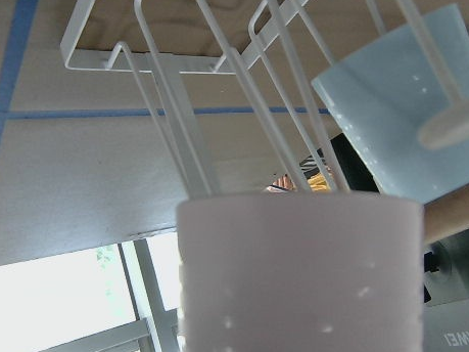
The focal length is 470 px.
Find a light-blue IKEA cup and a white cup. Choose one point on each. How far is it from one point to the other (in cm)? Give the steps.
Light-blue IKEA cup: pixel (382, 92), depth ≈ 20.3 cm
White cup: pixel (303, 282), depth ≈ 9.0 cm
Offset in the image plane ≈ 6.7 cm
Depth offset = 20.3 - 9.0 = 11.3 cm
Total distance = √(offset in the image plane² + depth offset²) = √(6.7² + 11.3²) = 13.1 cm
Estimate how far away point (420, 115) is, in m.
0.202
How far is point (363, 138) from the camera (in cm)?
22.1
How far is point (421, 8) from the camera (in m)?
0.382
